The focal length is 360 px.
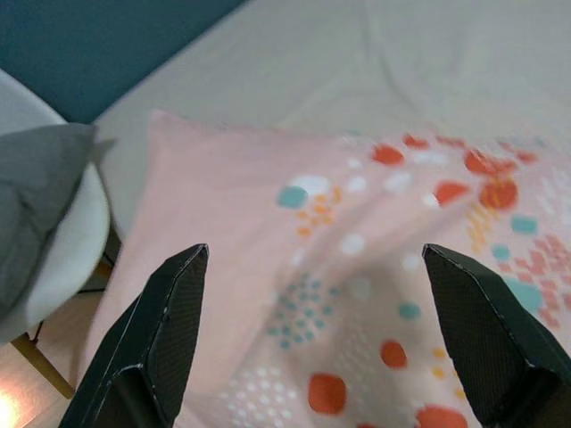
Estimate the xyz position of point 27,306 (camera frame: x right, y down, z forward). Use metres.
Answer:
(-0.399, 0.149, 0.568)

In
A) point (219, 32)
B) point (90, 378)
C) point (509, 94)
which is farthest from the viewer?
point (219, 32)

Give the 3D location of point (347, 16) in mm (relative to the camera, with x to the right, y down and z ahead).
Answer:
(139, -428, 806)

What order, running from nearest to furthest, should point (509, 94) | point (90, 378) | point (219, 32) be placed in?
point (90, 378) → point (509, 94) → point (219, 32)

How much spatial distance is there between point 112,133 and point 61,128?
0.473 ft

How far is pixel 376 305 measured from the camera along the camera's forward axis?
0.275 meters

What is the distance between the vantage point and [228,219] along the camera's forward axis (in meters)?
0.342

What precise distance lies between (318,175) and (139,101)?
64.4 cm

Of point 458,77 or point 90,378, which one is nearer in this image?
point 90,378

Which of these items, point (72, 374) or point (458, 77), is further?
point (72, 374)

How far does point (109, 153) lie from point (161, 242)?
0.483 meters

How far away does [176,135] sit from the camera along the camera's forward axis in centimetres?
46.5

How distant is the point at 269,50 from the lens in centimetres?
80.6

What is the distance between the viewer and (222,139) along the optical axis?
1.401 feet

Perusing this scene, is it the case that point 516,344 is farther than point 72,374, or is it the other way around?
point 72,374

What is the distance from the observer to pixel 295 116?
664 millimetres

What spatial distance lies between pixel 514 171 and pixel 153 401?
334 millimetres

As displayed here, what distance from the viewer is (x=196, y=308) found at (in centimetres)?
9.8

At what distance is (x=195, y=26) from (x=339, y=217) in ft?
2.484

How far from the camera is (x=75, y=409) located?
60 mm

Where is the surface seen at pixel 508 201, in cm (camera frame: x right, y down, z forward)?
(18.0, -0.7, 29.4)

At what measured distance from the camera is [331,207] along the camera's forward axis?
31.6cm

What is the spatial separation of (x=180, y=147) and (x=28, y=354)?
0.672 m
